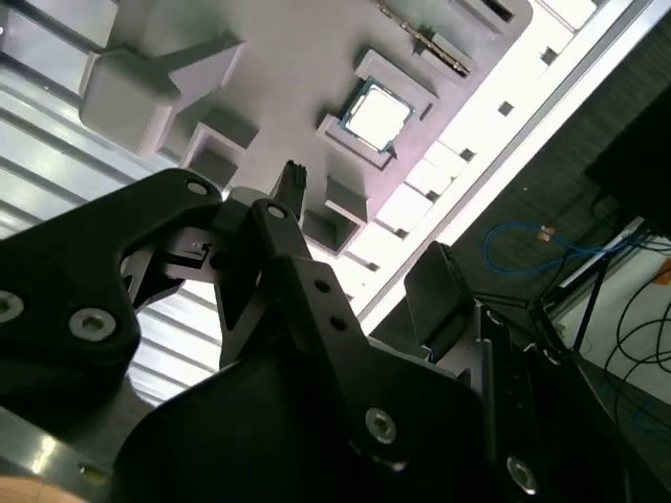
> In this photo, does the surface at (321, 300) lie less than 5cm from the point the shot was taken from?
Nope
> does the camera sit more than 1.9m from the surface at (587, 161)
Nope
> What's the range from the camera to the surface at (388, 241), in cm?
Depth: 34.7cm.
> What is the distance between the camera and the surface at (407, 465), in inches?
2.5in.
